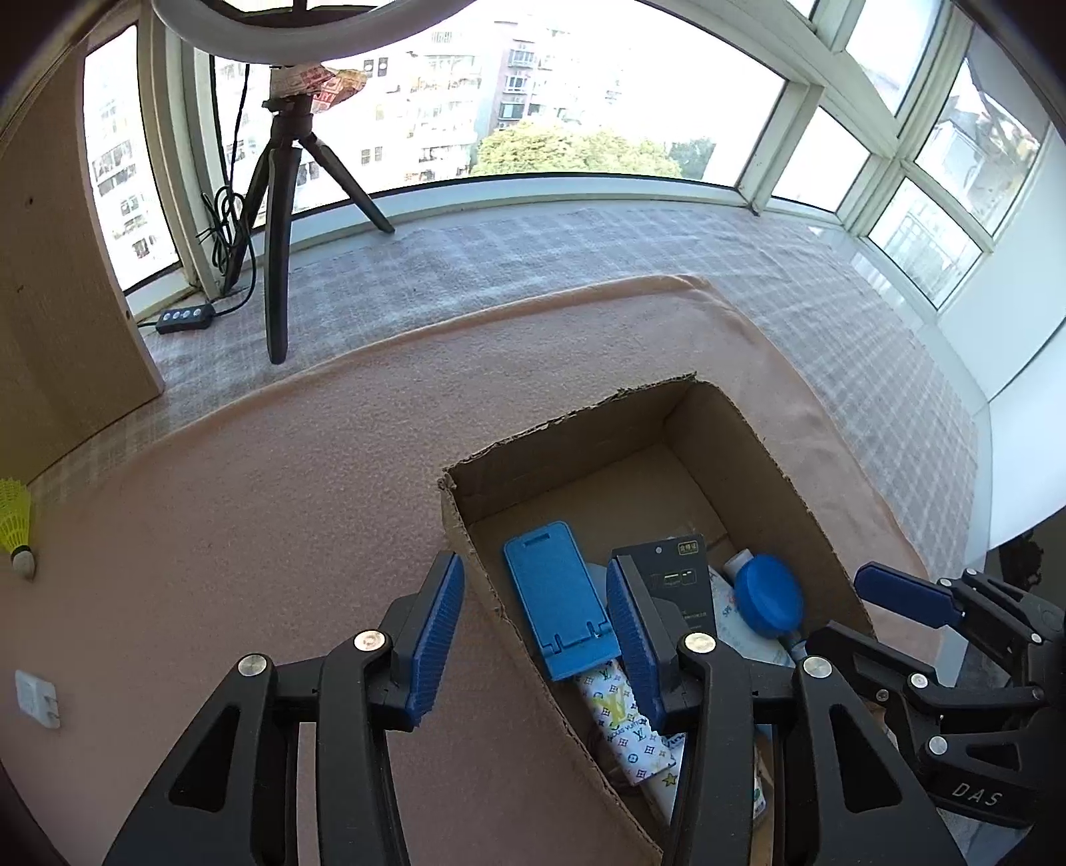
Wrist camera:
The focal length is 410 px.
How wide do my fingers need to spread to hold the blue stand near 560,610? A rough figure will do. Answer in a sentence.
The breadth of the blue stand near 560,610 is about 37 millimetres.
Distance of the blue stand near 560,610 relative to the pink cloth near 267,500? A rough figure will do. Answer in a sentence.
Measured in 3D, the distance from the pink cloth near 267,500 to the blue stand near 560,610 is 189 millimetres.
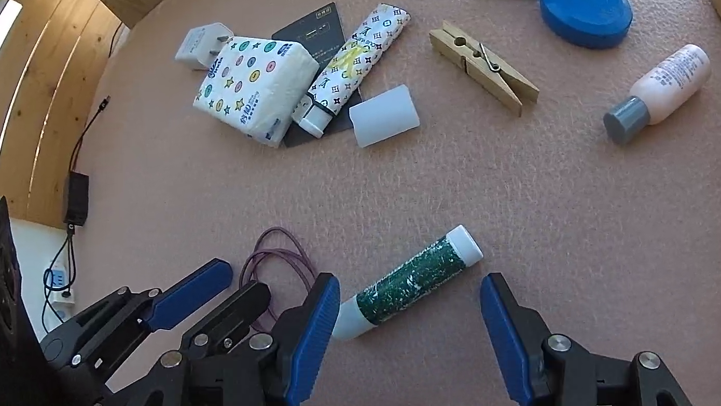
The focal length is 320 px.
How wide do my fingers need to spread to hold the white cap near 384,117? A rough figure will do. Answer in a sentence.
The breadth of the white cap near 384,117 is about 22 millimetres.
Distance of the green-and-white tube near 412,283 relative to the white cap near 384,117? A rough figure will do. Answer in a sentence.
Measured in 3D, the distance from the white cap near 384,117 to the green-and-white tube near 412,283 is 78 millimetres.
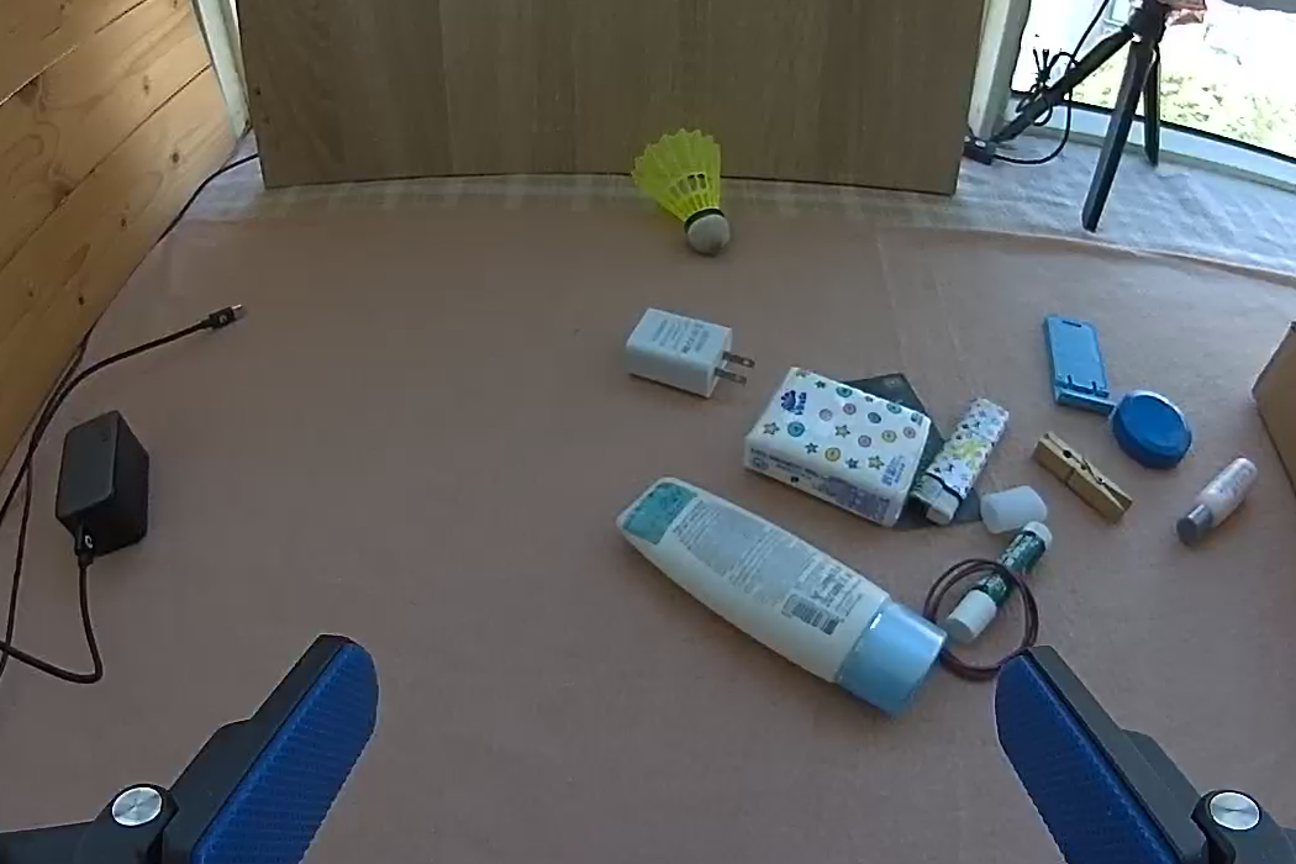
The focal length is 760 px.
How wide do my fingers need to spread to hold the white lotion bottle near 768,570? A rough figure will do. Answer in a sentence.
The breadth of the white lotion bottle near 768,570 is about 47 millimetres.
